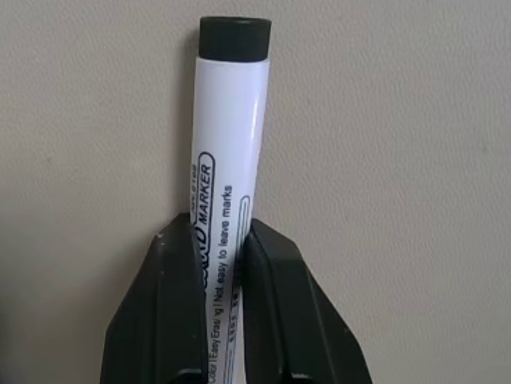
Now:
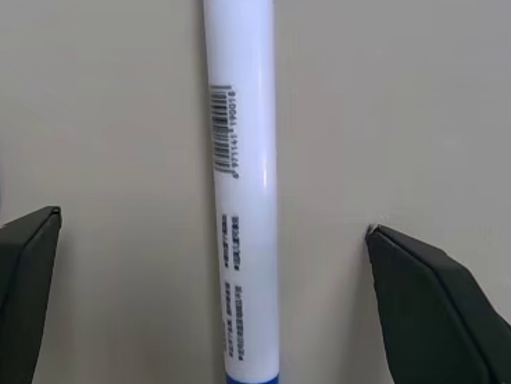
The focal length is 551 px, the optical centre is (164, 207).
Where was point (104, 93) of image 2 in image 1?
out of view
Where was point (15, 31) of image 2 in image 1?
out of view
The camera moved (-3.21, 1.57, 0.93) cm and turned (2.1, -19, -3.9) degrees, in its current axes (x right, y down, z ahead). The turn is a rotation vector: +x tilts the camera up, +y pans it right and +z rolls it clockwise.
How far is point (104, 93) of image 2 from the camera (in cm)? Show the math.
In image 1: out of view, so can't triangulate
Depth ≈ 14.5 cm
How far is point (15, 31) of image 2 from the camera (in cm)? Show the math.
In image 1: out of view, so can't triangulate
Depth ≈ 14.6 cm
